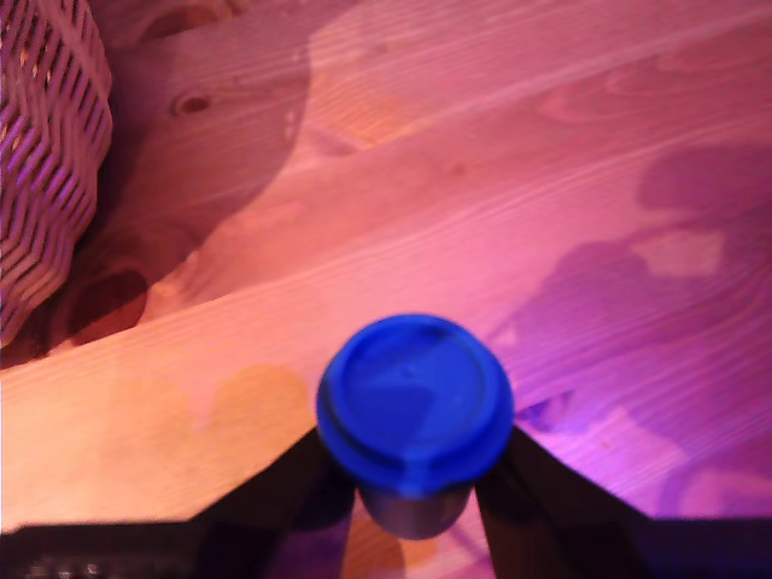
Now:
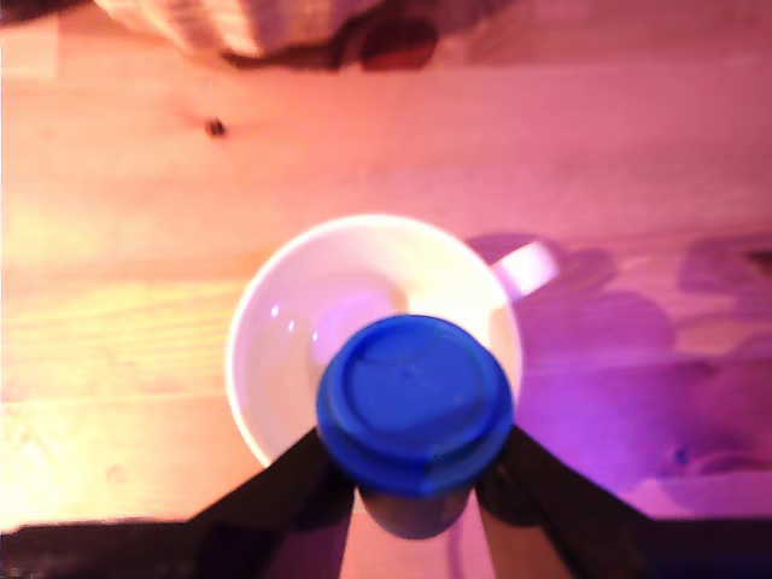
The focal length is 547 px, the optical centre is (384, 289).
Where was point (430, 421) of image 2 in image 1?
moved
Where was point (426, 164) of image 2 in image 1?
[163, 427]
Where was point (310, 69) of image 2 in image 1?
[17, 361]
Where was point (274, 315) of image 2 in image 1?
out of view
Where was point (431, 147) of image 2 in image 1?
[164, 407]
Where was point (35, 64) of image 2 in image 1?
out of view
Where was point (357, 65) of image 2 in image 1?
[67, 341]
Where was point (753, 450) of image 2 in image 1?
out of view
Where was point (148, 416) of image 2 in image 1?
out of view
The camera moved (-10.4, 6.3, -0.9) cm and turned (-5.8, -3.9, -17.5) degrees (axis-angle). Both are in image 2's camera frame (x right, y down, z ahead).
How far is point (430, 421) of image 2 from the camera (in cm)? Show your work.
In image 1: it moved, so can't triangulate
Depth ≈ 8.3 cm
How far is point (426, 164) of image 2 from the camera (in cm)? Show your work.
In image 1: (163, 427)
Lens distortion: small
Without the rotation = (163, 427) rotated by (5.8, 3.9, 17.5) degrees = (186, 304)
Shift in x = 186 − 426 = -240 px
Pixels from centre = 186 − 384 = -198 px
Depth = (focal length × move right − pixels from centre × move ahead) / shift = (547 × (-10.4) − (-198) × (-0.9)) / (-240) = (-5688.8 − 178.2) / (-240) = -5867 / (-240) = 24.4 cm
